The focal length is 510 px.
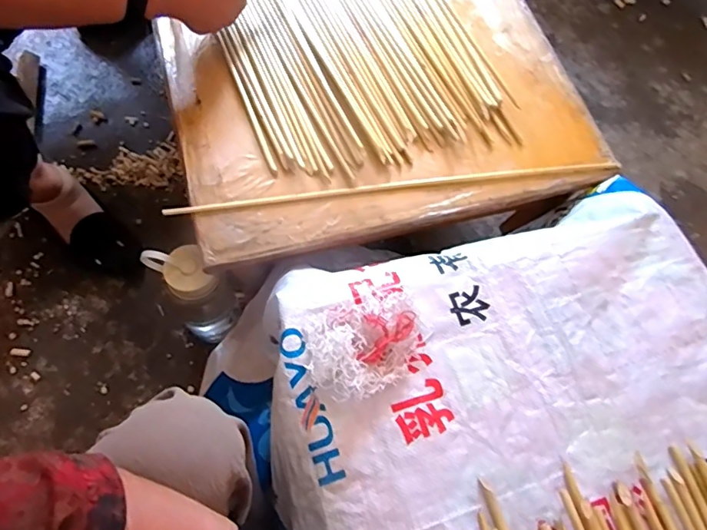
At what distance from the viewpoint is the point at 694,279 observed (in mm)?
542

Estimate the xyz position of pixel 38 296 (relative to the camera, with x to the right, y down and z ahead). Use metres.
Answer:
(-0.479, 0.048, 0.779)

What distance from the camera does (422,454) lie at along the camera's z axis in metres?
0.46

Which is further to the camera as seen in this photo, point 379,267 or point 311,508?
point 379,267

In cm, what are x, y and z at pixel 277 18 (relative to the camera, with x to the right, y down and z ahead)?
(-10.5, -34.2, 71.2)

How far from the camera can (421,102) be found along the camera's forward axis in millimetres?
674

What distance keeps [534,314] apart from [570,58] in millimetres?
744

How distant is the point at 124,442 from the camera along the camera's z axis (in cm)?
33.2

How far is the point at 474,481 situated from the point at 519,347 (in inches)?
5.19

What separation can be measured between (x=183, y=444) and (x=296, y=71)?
524 mm

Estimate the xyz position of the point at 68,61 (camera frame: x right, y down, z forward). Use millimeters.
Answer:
(-532, -379, 956)

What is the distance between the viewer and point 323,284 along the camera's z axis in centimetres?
52.9

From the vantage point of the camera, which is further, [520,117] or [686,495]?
[520,117]

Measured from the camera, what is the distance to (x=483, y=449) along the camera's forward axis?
463mm

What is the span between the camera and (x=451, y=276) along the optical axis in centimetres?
52.2

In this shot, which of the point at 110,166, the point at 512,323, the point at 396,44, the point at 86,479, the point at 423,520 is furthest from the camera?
the point at 110,166

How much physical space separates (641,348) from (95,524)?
1.601ft

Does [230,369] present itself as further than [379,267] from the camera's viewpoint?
Yes

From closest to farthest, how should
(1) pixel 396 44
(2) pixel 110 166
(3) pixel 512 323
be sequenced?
(3) pixel 512 323
(1) pixel 396 44
(2) pixel 110 166

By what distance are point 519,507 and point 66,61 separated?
3.389 feet

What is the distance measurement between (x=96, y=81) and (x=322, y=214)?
0.62 m

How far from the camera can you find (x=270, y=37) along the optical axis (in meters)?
0.70

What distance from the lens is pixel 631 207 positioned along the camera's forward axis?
57.7 centimetres
